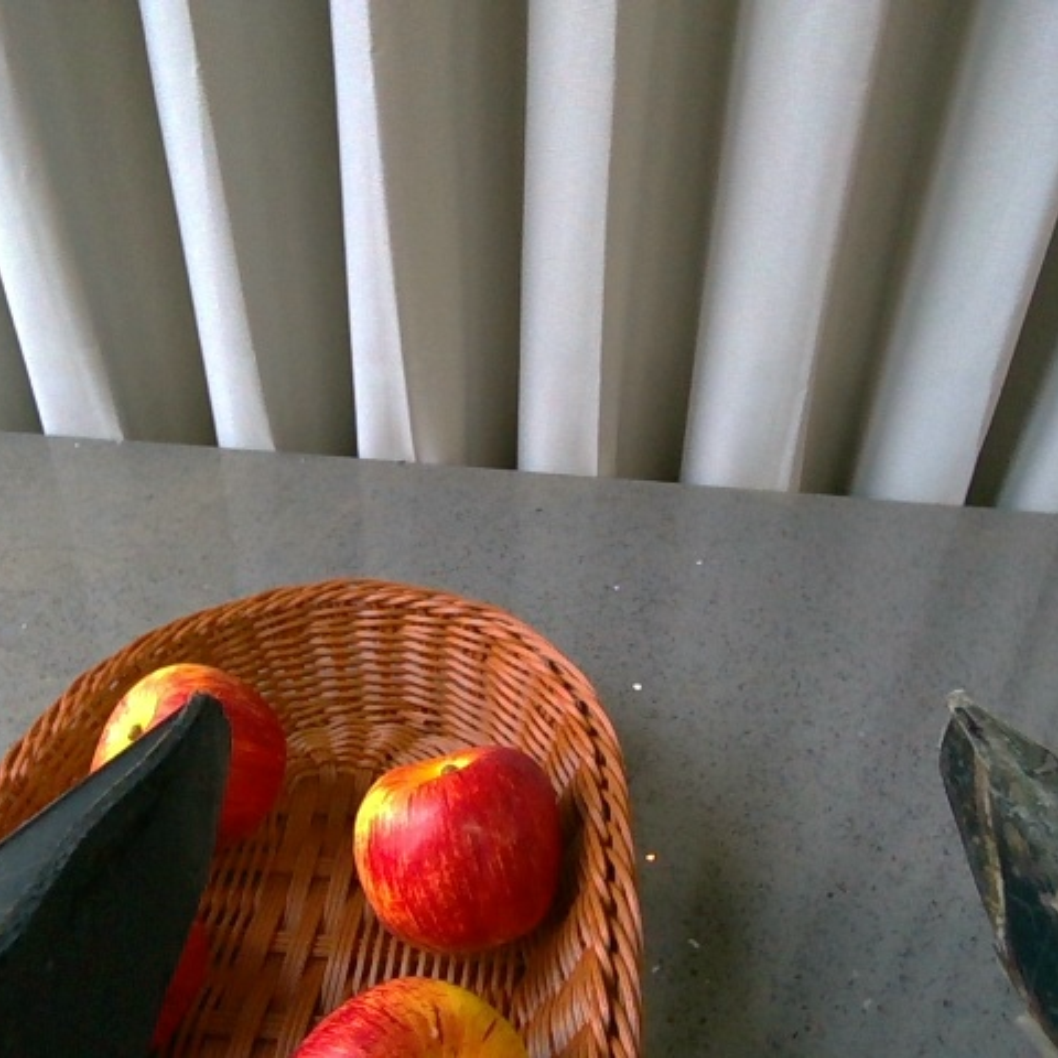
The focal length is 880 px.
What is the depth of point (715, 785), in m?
0.42
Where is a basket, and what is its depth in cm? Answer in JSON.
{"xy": [382, 673], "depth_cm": 43.5}
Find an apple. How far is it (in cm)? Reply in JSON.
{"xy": [457, 838], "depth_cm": 28.4}
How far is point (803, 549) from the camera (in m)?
0.60
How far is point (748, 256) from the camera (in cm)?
58.8
